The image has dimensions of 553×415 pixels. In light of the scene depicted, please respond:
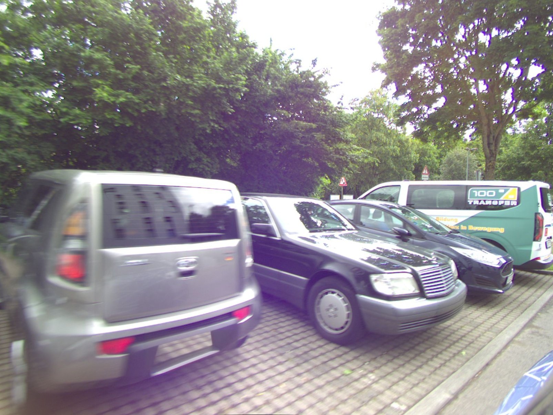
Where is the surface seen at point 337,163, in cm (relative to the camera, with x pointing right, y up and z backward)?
(244, 170, -1393)

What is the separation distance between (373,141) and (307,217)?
40518 mm

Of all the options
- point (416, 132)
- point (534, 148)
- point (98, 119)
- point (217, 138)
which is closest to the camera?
point (98, 119)

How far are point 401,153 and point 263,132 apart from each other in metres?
37.1

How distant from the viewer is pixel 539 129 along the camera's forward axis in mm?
30121

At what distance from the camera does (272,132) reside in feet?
36.1

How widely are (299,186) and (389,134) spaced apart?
99.3 ft

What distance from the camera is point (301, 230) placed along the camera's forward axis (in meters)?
5.93

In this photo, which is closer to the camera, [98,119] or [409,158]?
[98,119]

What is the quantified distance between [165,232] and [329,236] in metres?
2.24

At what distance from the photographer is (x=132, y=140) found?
30.9 feet

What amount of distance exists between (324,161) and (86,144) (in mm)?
8805

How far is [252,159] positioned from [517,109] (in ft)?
31.8

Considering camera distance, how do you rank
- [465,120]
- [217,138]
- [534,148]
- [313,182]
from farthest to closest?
1. [534,148]
2. [313,182]
3. [465,120]
4. [217,138]

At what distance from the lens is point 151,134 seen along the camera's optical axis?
940 cm

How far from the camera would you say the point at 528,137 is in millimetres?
27572

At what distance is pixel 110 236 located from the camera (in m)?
2.37

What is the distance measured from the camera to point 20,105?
23.2ft

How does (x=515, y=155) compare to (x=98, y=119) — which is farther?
(x=515, y=155)

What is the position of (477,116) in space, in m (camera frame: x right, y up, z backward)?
(7.29, 3.19, -12.84)

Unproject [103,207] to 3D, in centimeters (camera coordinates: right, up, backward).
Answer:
(-106, 0, -205)

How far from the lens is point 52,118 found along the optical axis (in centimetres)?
916

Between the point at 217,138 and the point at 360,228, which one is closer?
the point at 360,228
